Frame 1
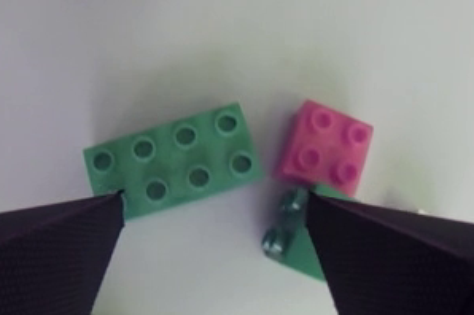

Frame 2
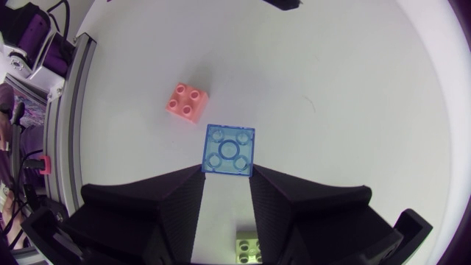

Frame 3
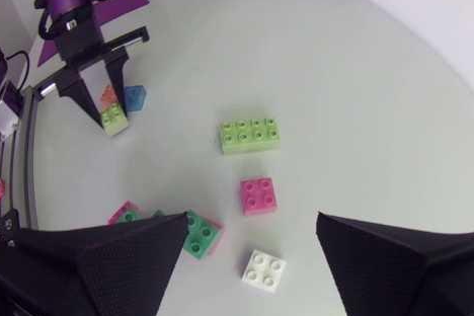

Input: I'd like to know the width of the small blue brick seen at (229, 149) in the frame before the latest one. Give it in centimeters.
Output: 3.0 cm
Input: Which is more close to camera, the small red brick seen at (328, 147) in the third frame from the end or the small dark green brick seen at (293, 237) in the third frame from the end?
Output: the small dark green brick
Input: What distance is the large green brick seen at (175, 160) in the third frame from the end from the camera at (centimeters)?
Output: 12.9 cm
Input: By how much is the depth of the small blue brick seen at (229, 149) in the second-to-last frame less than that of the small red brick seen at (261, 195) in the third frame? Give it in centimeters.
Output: 11.7 cm
